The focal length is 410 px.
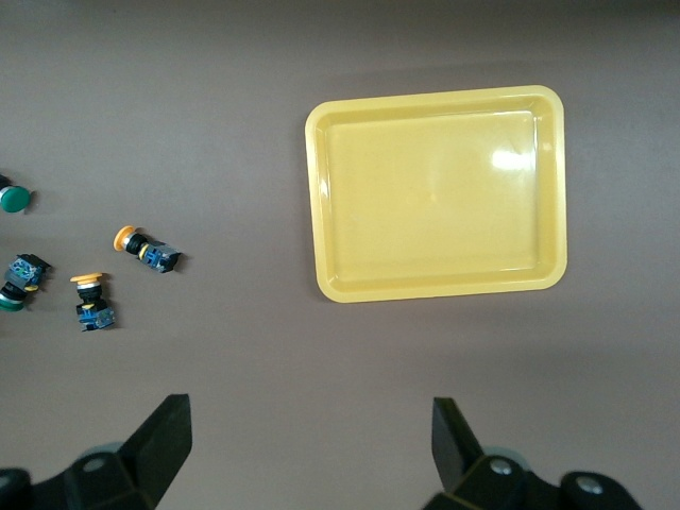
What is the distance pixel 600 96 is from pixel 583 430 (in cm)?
46.7

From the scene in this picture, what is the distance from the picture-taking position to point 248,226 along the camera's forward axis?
0.578m

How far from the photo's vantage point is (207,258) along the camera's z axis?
0.585 meters

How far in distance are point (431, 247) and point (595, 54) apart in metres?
0.332

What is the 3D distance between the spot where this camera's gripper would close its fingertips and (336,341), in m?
0.429

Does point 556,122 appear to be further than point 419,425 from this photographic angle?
No

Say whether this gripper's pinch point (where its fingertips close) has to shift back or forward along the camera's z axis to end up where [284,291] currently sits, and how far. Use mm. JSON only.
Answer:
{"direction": "forward", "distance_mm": 421}

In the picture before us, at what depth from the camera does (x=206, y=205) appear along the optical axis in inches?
22.72

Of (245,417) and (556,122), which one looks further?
(245,417)

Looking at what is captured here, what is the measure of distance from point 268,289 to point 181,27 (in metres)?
0.378

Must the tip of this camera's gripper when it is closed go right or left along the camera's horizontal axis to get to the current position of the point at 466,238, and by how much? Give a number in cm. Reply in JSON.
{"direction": "right", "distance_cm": 18.3}

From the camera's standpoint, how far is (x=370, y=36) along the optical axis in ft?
1.794

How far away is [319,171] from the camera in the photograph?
0.549 m

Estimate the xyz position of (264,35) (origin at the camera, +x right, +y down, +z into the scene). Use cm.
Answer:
(-10.6, -29.9, 55.2)

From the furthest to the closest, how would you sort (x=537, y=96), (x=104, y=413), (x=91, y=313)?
(x=104, y=413), (x=91, y=313), (x=537, y=96)

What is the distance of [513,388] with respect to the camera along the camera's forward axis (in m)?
0.585

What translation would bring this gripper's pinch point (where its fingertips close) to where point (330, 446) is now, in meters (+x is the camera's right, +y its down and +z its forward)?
(-0.006, 0.221, 0.440)

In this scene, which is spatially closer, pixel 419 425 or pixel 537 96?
pixel 537 96

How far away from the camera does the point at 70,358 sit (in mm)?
607

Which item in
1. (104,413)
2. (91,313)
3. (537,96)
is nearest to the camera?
(537,96)

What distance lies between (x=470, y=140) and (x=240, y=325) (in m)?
0.411

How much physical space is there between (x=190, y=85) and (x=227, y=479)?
57.5 centimetres

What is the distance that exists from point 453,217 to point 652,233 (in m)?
0.274

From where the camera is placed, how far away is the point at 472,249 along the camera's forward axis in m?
0.569

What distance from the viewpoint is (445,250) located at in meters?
0.570

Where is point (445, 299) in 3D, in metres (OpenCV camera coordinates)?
(0.144, 0.060, 0.577)

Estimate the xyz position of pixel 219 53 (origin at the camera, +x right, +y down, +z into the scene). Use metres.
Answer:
(-0.168, -0.276, 0.556)
